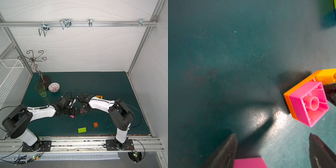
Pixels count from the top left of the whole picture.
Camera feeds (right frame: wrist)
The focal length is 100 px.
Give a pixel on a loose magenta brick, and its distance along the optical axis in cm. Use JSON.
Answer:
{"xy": [250, 167], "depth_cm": 9.1}

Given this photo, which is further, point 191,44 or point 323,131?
point 323,131

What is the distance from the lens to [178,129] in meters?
0.09

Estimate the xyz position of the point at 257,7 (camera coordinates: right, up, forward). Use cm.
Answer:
(0.6, 7.0, 10.0)

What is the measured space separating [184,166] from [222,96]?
54 mm

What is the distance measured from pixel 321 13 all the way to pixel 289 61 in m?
0.09

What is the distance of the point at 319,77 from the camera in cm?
10.5

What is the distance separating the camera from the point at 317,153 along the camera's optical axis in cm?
7.0

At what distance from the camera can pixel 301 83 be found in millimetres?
110

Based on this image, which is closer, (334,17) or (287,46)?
(287,46)

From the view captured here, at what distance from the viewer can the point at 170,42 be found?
0.08 meters

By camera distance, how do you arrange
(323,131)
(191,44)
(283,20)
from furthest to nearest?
1. (323,131)
2. (283,20)
3. (191,44)

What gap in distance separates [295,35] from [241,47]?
6.7cm

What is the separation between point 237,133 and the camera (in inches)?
3.88

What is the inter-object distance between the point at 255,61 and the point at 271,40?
1.11 inches

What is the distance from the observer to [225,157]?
0.08 metres

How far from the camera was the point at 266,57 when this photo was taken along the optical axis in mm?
104

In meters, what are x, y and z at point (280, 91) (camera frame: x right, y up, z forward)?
(0.032, -0.007, 0.110)
